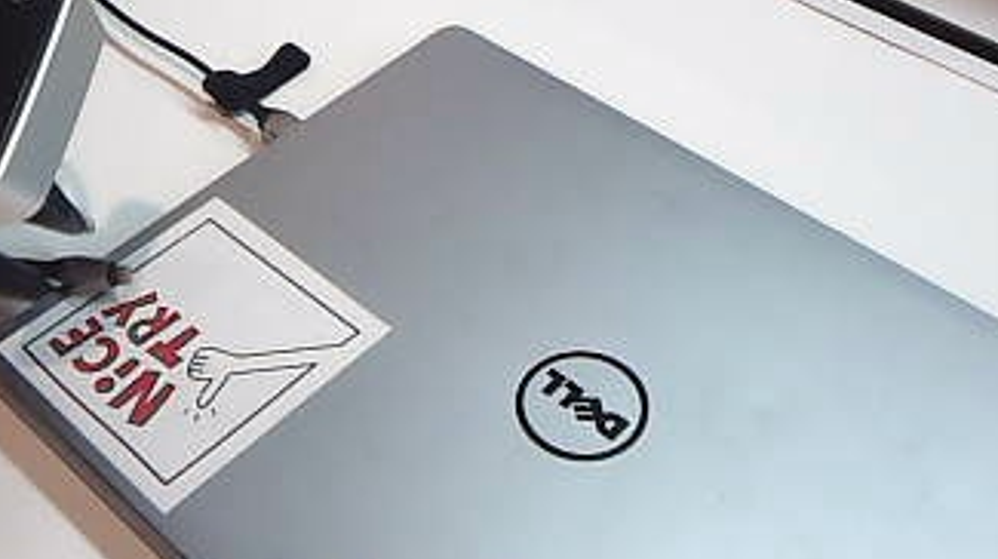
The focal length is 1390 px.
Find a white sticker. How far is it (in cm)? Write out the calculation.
Pixel: (173, 370)
Edge pixels: (80, 431), (293, 255)
Size in the image = √((293 − 80)² + (431 − 255)²) = 276 px
True size ≈ 9.0 cm
Depth = focal length × true size ÷ size in the image = 1390 × 9.0 ÷ 276 = 45.3 cm
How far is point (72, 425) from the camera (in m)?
0.426
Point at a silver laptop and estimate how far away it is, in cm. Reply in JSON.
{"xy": [713, 514], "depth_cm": 39.6}
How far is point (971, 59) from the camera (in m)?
0.577
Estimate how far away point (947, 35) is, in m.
0.591
